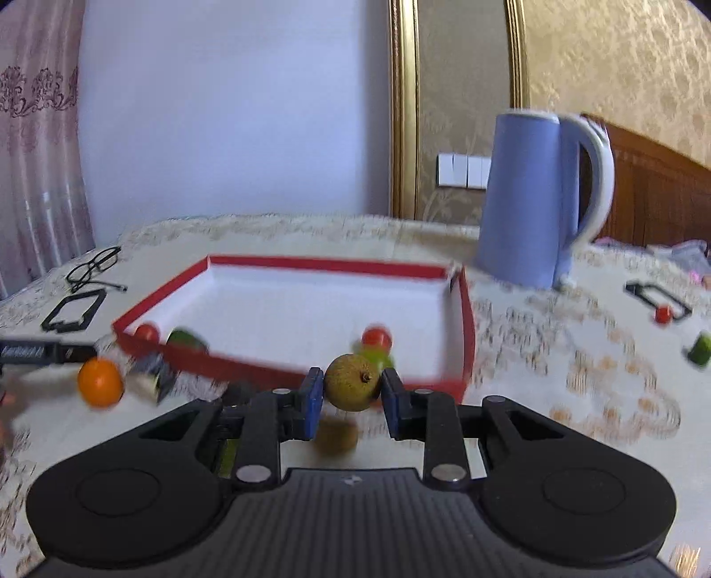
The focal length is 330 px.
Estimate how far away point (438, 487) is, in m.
0.05
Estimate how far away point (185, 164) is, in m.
0.96
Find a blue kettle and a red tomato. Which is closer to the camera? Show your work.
Blue kettle: at (529, 233), depth ≈ 37.1 cm
Red tomato: at (376, 336), depth ≈ 26.7 cm
Depths: 26.7 < 37.1
Closer to the camera: red tomato
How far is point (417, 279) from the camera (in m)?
0.36
